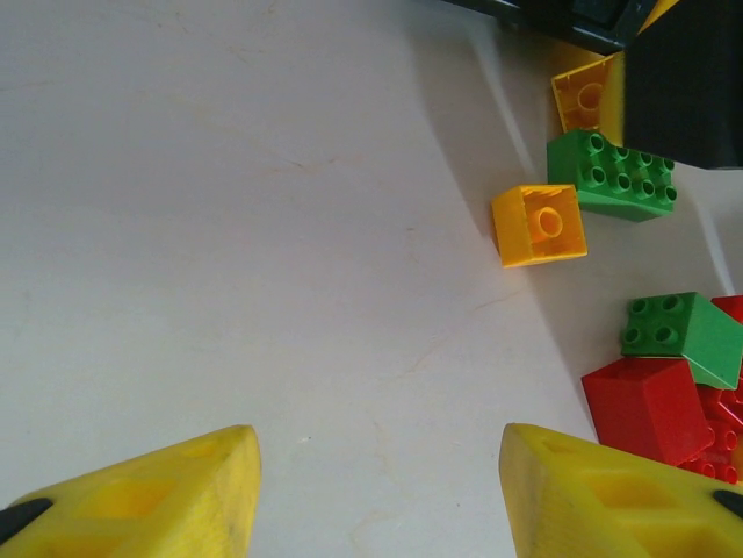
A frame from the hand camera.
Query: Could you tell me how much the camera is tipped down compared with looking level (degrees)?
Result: 67
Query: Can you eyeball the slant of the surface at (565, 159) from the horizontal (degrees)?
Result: 88
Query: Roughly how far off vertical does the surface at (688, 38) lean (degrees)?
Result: 2
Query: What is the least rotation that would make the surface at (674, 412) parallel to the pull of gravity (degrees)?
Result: 90
